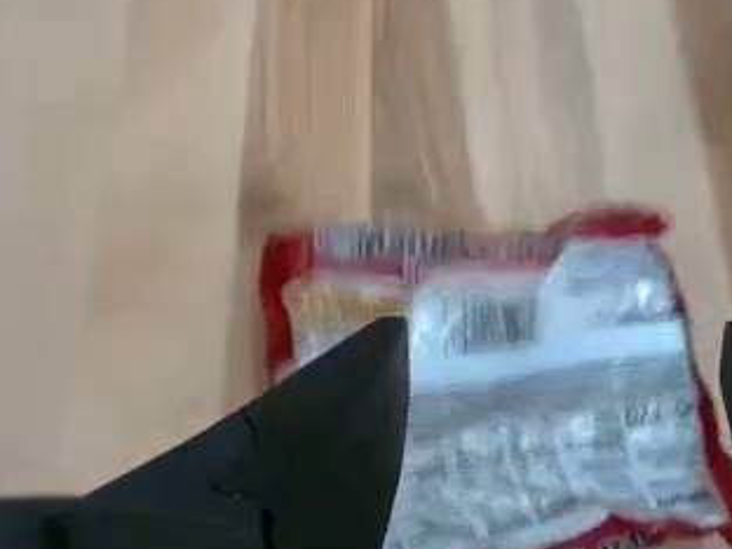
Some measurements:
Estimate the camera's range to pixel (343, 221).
25.5 cm

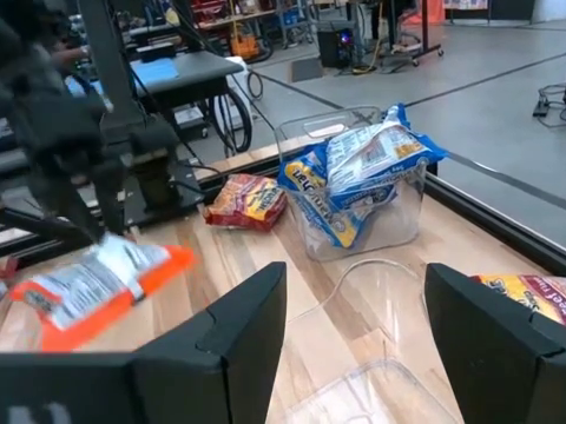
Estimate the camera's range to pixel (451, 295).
8.6 cm

